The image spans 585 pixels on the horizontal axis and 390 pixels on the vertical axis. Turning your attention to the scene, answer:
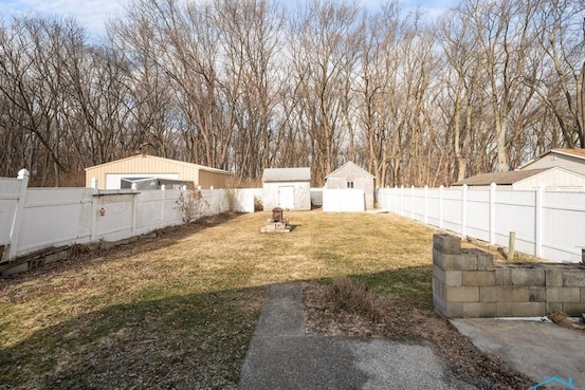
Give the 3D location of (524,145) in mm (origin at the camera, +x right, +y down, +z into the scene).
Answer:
(26190, -5614, 34900)

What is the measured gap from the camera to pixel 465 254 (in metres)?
3.68

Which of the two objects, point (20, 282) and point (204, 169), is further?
point (204, 169)

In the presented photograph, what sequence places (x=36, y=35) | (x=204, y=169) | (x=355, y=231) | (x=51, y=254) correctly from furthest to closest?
1. (x=36, y=35)
2. (x=204, y=169)
3. (x=355, y=231)
4. (x=51, y=254)

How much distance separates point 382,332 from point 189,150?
33825 mm

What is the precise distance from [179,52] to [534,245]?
29.5m

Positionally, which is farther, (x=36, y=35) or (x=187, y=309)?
(x=36, y=35)

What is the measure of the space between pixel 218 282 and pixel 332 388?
3532mm

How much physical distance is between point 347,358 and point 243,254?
5.51 meters

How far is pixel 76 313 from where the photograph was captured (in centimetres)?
424

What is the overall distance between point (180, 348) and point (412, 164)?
32.4m

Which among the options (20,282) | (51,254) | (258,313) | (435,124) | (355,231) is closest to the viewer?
(258,313)

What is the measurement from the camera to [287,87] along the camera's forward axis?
33762mm

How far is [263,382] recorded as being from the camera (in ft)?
8.47

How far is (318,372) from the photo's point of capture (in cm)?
269

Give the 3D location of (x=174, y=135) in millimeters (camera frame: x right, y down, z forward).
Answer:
(-12815, -6438, 35494)

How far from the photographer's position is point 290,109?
34864 millimetres

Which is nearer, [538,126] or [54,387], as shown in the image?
[54,387]

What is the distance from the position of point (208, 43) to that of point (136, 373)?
31.5 m

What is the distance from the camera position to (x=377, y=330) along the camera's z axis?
11.6 ft

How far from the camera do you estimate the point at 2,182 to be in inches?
226

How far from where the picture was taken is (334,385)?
2502 mm

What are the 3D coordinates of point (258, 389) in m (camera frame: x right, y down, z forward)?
(-0.26, 1.53, 2.49)
